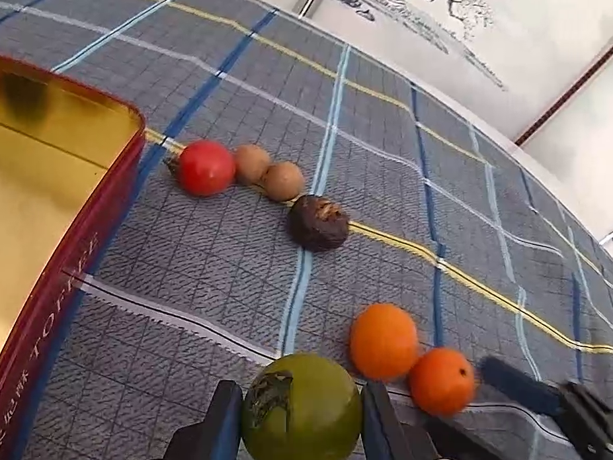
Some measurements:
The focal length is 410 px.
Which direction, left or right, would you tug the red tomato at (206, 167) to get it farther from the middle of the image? left
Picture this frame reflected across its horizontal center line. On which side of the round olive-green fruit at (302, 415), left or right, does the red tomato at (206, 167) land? left
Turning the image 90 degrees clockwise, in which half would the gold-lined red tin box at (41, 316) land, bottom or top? top
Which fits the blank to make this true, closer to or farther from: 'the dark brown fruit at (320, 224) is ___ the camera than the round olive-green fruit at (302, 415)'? farther from
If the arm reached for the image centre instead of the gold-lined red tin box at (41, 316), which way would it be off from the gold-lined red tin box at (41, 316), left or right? right
